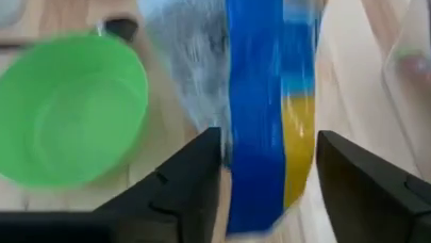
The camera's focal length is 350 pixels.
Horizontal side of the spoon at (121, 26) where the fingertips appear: right
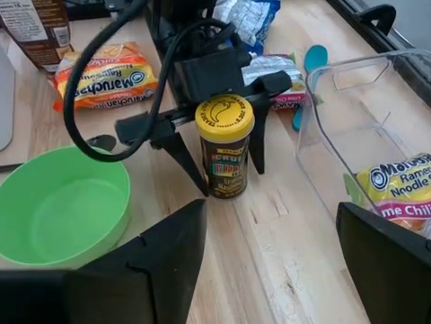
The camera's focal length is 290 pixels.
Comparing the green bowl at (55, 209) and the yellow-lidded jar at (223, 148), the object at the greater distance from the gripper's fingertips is the green bowl.
